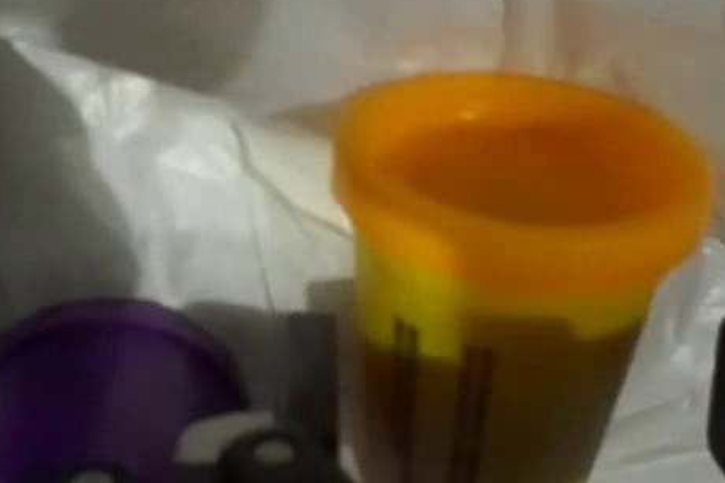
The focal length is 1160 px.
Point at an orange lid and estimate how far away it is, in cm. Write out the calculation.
Location: (523, 182)
Opposite edges: (336, 152), (707, 214)
Span in pixels = sqrt((707 - 336)^2 + (214 - 152)^2) = 376 px
Actual span: about 4.7 cm
Depth = focal length * actual span / span in pixels = 1160 * 4.7 / 376 = 14.5 cm
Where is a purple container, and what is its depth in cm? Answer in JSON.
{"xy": [106, 372], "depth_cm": 16.5}
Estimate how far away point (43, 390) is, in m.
0.161
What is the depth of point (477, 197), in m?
0.149
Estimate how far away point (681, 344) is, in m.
0.199
